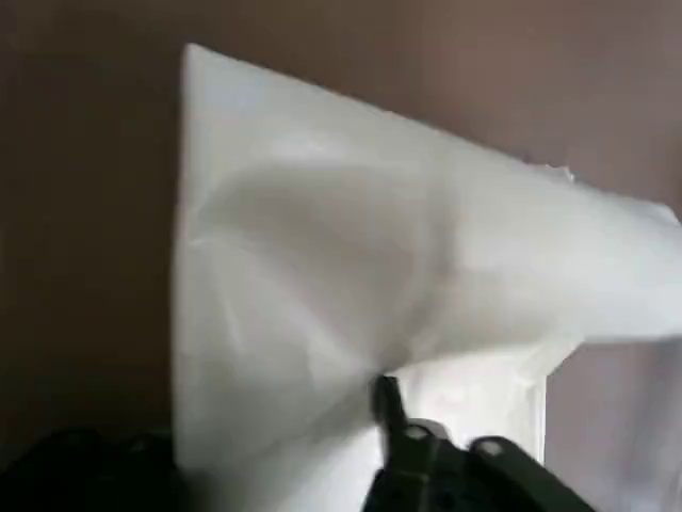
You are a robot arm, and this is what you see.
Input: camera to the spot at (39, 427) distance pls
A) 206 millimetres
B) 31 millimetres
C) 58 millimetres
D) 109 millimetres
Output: D
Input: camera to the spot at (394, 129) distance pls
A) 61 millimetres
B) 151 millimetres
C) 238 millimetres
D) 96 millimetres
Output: B
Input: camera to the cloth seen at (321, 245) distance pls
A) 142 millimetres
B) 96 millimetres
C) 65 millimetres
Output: A
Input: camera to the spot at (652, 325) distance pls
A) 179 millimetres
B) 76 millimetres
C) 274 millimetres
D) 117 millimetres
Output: C
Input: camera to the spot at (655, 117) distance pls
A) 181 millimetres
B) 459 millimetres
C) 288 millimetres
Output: C
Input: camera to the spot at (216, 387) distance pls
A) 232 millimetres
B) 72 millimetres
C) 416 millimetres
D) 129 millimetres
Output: D
